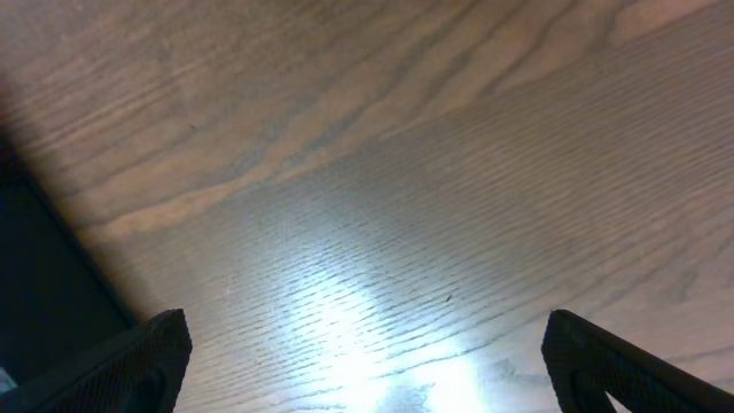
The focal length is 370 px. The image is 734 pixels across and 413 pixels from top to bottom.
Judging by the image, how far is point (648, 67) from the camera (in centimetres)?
21.7

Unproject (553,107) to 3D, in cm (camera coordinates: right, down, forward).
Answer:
(11.6, -5.9, 22.5)

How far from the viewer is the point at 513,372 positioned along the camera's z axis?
271mm

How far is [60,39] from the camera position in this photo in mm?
230

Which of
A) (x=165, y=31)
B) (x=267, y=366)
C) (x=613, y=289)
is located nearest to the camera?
(x=165, y=31)

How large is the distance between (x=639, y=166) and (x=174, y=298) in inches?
12.86

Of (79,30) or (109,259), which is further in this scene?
(109,259)

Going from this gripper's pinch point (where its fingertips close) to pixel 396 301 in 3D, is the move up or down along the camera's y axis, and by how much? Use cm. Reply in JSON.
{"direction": "down", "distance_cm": 3.3}

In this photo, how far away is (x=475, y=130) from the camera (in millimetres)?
231

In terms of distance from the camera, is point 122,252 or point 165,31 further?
point 122,252

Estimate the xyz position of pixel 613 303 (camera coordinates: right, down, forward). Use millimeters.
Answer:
(172, 68, 254)

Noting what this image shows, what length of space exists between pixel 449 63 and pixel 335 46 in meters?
0.069

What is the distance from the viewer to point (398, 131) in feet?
0.766

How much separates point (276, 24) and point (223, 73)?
45 millimetres

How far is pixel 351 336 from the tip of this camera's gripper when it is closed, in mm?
186

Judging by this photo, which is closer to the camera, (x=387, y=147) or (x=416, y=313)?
(x=387, y=147)

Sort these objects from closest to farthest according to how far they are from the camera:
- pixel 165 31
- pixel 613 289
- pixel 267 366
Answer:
pixel 165 31
pixel 613 289
pixel 267 366

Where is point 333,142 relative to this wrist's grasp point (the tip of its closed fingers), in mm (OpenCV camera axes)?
(-19, -74, 143)

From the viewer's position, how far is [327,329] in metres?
0.270

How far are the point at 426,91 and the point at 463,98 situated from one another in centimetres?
2.3

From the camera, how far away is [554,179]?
0.236 m

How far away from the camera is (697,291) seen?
24.9 cm

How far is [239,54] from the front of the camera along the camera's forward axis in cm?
22.7

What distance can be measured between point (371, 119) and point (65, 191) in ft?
0.708

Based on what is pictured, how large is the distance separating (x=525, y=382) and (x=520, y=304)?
6.4cm

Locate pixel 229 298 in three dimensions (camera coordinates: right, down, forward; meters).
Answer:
(-0.096, 0.068, 0.268)

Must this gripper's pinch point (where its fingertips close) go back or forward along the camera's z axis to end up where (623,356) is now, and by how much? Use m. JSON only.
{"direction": "back", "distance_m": 0.024}
